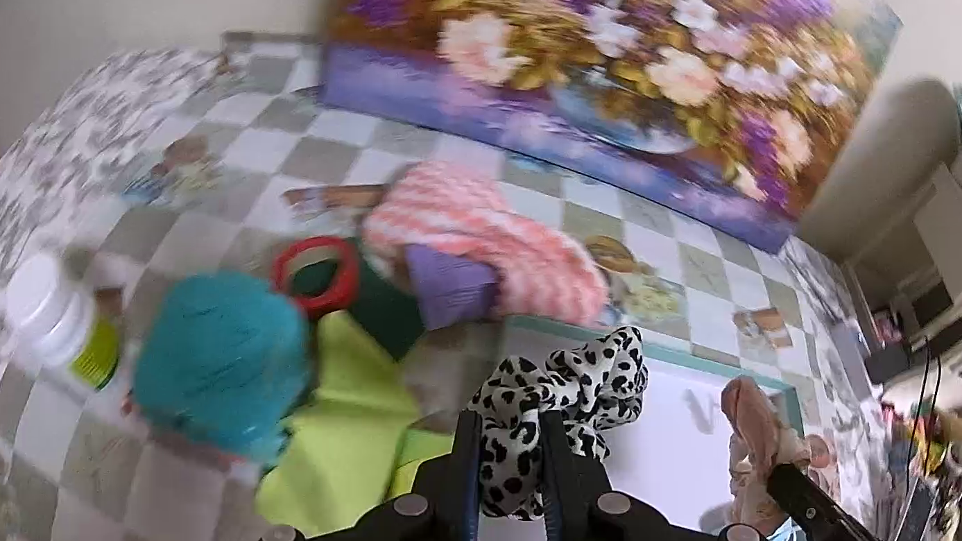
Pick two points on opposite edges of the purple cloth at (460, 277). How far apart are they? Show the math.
Real size: about 5.5 cm
Edge pixels: (413, 289), (494, 269)
Size in pixels = sqrt((494 - 413)^2 + (289 - 269)^2) = 83 px
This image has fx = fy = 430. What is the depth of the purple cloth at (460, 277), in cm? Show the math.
Distance from the camera = focal length * real size / size in pixels = 430 * 5.5 / 83 = 28.5 cm
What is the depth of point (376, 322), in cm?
25.6
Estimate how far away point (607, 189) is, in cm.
43.7
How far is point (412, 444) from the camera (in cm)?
23.1
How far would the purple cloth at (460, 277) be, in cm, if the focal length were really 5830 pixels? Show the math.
Distance from the camera = focal length * real size / size in pixels = 5830 * 5.5 / 83 = 386.3 cm
